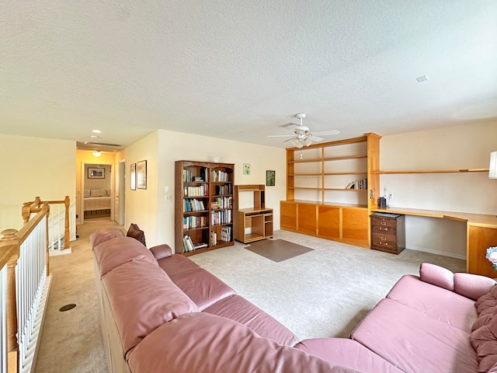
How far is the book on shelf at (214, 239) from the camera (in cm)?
448.2
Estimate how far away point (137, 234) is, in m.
2.522
